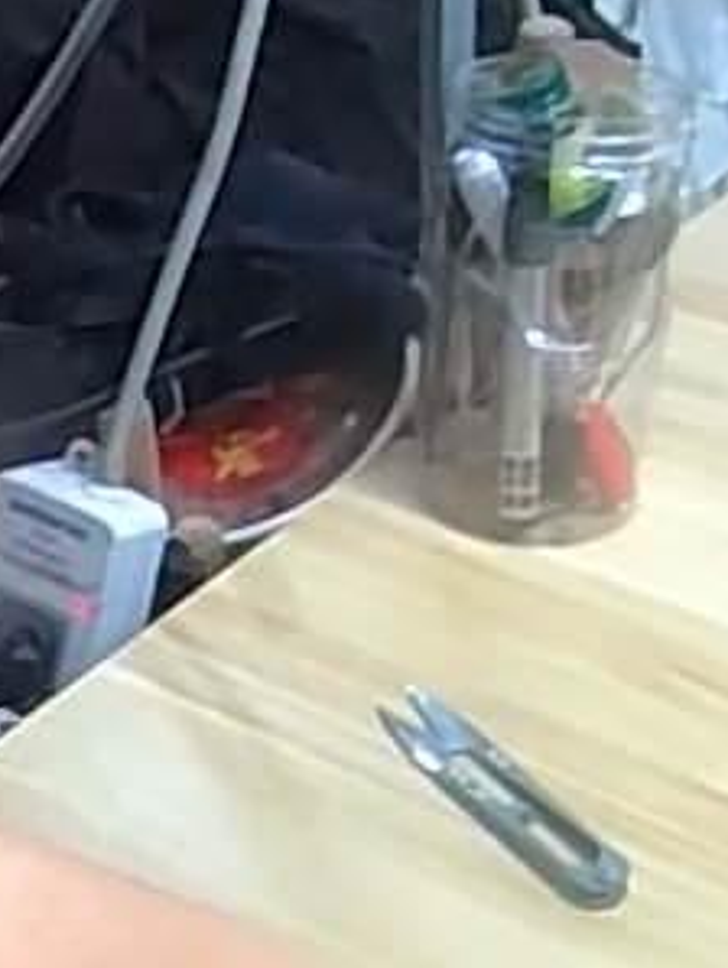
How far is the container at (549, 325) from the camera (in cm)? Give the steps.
Edge pixels: (581, 41), (533, 545)
Physical span: about 18.1 cm
Span in the image = sqrt((581 - 533)^2 + (545 - 41)^2) = 506 px
Focal length: about 1830 px
Depth = focal length * physical span / span in the image = 1830 * 18.1 / 506 = 65.5 cm
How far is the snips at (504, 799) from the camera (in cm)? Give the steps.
Edge pixels: (381, 706), (613, 909)
Physical span: about 9.2 cm
Span in the image = sqrt((613 - 381)^2 + (909 - 706)^2) = 308 px
Depth = focal length * physical span / span in the image = 1830 * 9.2 / 308 = 54.7 cm
